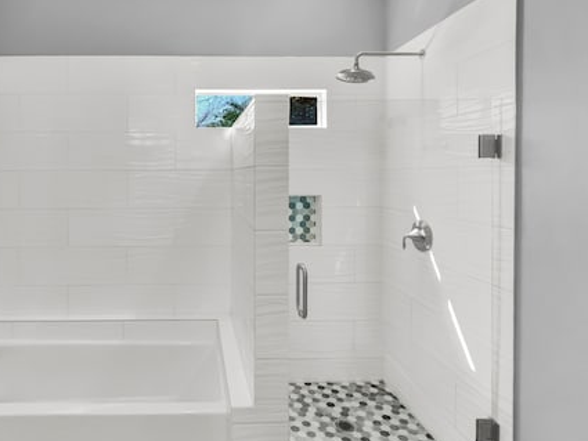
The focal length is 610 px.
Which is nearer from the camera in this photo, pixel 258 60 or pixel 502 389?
pixel 502 389

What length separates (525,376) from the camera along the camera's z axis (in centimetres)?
213

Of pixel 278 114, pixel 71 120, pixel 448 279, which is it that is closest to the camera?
pixel 278 114

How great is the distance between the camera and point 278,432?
2.16 metres

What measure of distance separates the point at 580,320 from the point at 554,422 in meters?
0.36

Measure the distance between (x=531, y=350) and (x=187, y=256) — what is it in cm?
204

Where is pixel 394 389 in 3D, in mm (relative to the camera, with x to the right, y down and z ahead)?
(466, 787, 2915)

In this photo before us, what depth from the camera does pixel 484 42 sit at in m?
2.36

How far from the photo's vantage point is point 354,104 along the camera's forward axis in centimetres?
308

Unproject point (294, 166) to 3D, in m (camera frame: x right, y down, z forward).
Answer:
(0.00, -0.25, 2.84)

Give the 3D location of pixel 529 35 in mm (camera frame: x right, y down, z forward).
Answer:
(767, -608, 2079)

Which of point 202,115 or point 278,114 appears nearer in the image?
point 278,114

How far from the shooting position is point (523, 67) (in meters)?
2.11

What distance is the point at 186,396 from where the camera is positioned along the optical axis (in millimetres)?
3273

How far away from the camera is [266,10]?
11.7ft

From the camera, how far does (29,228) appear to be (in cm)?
342

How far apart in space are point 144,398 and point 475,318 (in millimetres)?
1828

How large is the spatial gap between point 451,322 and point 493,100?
36.2 inches

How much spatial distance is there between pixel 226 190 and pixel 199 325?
2.61 feet

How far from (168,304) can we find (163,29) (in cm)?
159

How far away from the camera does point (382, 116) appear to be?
9.75 feet

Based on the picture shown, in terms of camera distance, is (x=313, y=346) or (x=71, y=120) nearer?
(x=313, y=346)

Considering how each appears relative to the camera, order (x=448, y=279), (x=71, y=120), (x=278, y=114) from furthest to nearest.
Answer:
(x=71, y=120), (x=448, y=279), (x=278, y=114)
